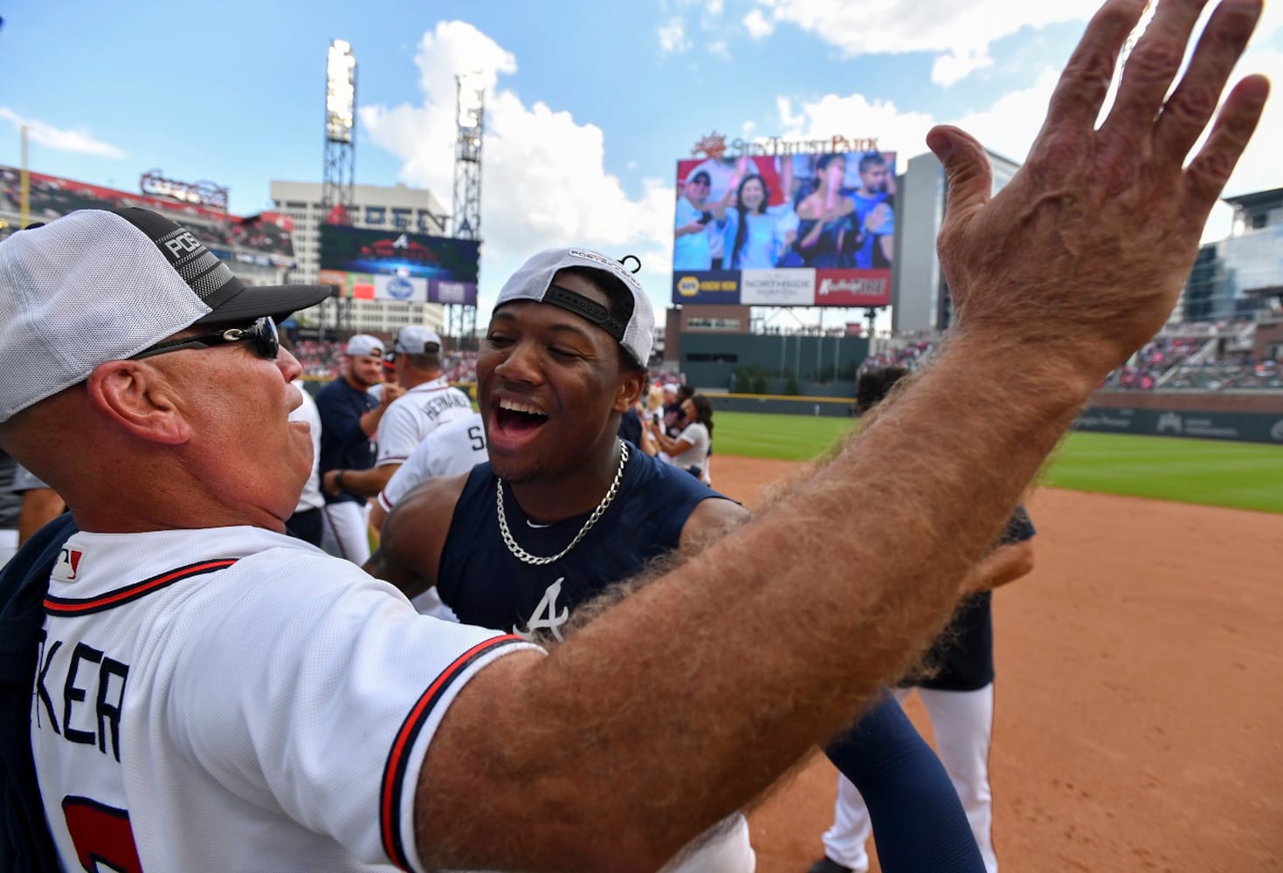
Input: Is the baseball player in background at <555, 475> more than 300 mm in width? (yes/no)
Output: Yes
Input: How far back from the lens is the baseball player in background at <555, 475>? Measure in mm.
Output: 1116 mm from the camera.
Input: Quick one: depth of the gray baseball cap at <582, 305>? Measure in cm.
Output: It's 109.2 cm away.
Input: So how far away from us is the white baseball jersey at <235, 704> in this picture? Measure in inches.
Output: It's about 21.4 in away.
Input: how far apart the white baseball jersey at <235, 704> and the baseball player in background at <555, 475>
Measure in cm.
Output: Approximately 60.8 cm.
